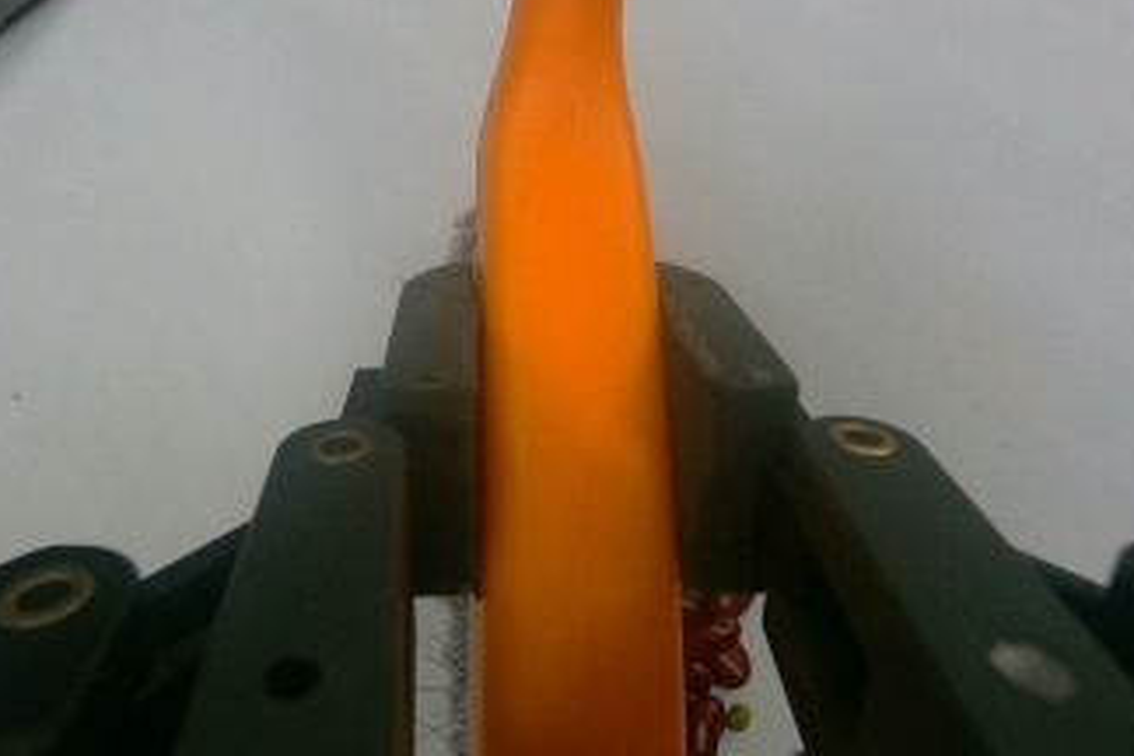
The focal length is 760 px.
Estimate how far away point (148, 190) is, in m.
0.212
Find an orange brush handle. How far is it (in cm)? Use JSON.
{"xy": [575, 680], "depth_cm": 7.6}
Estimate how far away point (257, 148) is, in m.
0.215
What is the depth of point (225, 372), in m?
0.189
